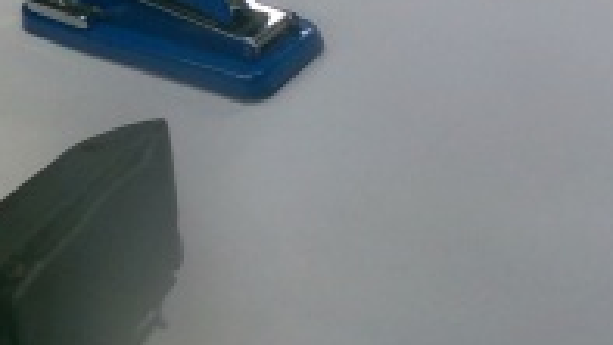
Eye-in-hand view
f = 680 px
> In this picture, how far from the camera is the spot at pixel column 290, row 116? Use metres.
About 0.251 m.
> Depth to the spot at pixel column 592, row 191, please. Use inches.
About 8.1 in.
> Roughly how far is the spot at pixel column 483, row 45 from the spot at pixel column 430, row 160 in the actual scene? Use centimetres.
About 7.5 cm.
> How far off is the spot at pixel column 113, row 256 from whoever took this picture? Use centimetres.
About 8.1 cm.
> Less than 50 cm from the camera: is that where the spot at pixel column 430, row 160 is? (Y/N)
Y.
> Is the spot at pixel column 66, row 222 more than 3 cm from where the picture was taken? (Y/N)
Y.
